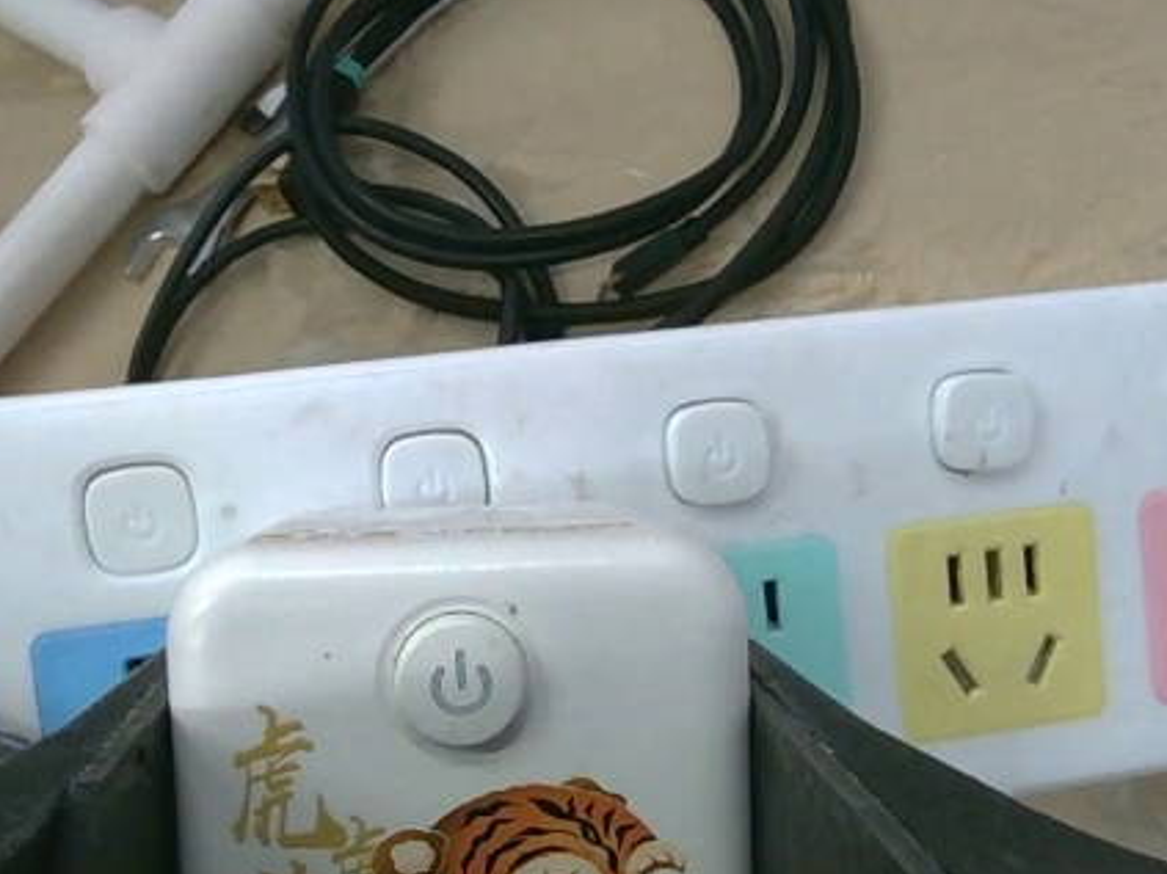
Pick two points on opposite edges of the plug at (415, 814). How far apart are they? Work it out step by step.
Real size ≈ 5.5 cm
Edges: (177, 826), (753, 797)
Apparent size = √((753 - 177)² + (826 - 797)²) = 577 px
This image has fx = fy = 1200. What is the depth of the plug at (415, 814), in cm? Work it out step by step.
Distance = focal length × real size / apparent size = 1200 × 5.5 / 577 = 11.4 cm
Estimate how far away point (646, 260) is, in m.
0.314
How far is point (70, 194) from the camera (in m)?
0.369
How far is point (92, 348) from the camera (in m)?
0.376
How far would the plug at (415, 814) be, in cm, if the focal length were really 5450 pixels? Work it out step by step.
Distance = focal length × real size / apparent size = 5450 × 5.5 / 577 = 51.9 cm
